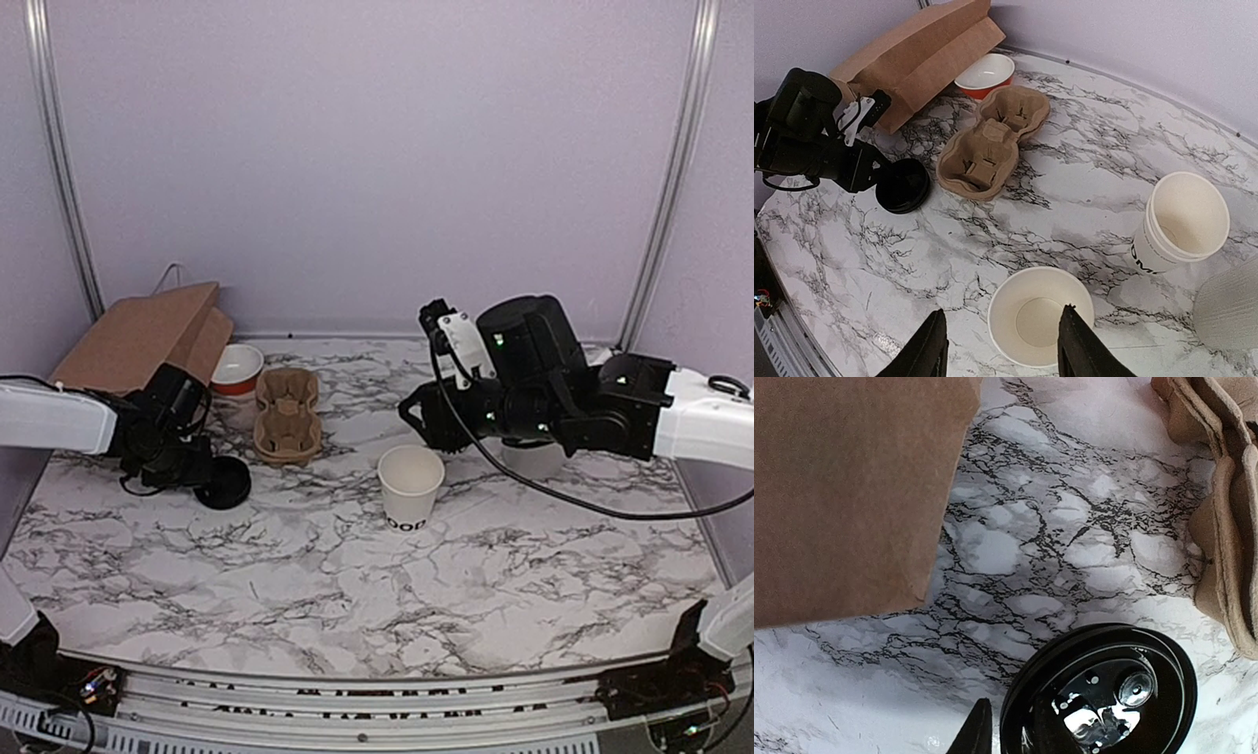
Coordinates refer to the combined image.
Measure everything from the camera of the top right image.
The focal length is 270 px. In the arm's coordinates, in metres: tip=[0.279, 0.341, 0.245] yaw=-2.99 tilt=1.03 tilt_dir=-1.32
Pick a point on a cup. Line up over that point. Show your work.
Cup: pixel (1040, 325)
Going straight down, the gripper lands at: (1032, 334)
Error right in the image ≈ 0.010 m
Error up in the image ≈ 0.011 m
Image right, in the arm's axes = (cos(yaw), sin(yaw)) = (cos(-2.99), sin(-2.99)) = (-0.989, -0.151)
Image up, in the arm's axes = (-sin(yaw), cos(yaw)) = (0.151, -0.989)
Move = error right * image right + error up * image up = 0.010 * (-0.989, -0.151) + 0.011 * (0.151, -0.989) = (-0.008, -0.012) m
New position = tip + move = (0.279, 0.341) + (-0.008, -0.012) = (0.271, 0.329) m
Distance to move = sqrt((-0.008)^2 + (-0.012)^2) = 0.014 m
Lined up to begin with (within 0.02 m)? 0.014 < 0.02, so yes
